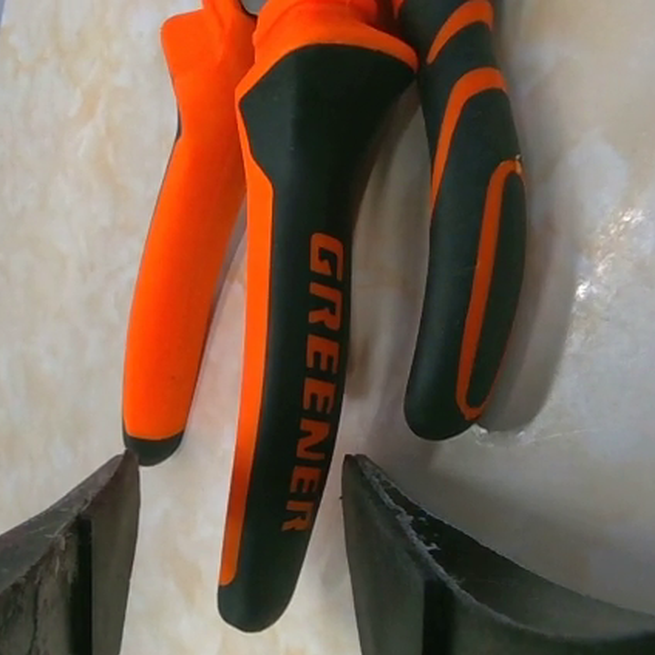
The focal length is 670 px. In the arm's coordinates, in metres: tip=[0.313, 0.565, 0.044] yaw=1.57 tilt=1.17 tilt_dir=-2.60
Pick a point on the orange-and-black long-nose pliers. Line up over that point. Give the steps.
Orange-and-black long-nose pliers: at (294, 73)
Spot straight below the gripper: (311, 462)
Gap right in the picture ~ 0.036 m, ignoring height (the point only appears left of the landing spot because of the viewpoint)
Gap up in the picture ~ 0.070 m
Picture right, in the arm's axes = (cos(yaw), sin(yaw)) = (cos(1.57), sin(1.57)) = (0.001, 1.000)
Picture up, in the arm's axes = (-sin(yaw), cos(yaw)) = (-1.000, 0.001)
Move = gap right * picture right + gap up * picture up = 0.036 * (0.001, 1.000) + 0.070 * (-1.000, 0.001) = (-0.070, 0.036) m
Goal = tip + move = (0.313, 0.565) + (-0.070, 0.036) = (0.243, 0.601) m
Distance to move = sqrt((-0.070)**2 + 0.036**2) = 0.079 m
Lined up to begin with (within 0.02 m)? 0.079 >= 0.02, so no
